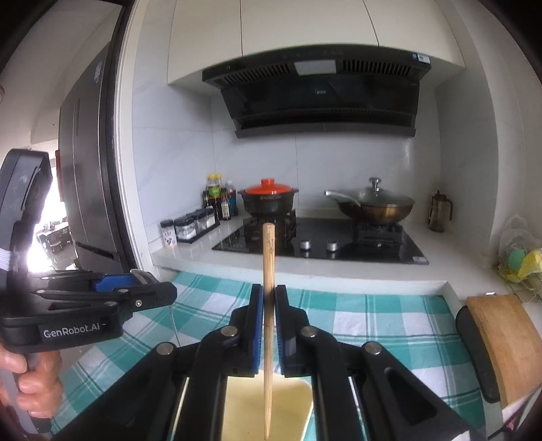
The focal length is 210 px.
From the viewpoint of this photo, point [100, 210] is 0.71 m away.
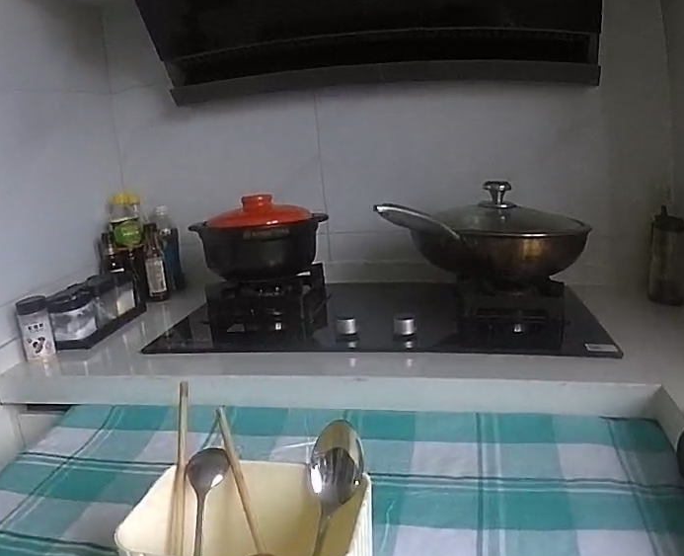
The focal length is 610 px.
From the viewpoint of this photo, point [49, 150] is 1.11 m away.
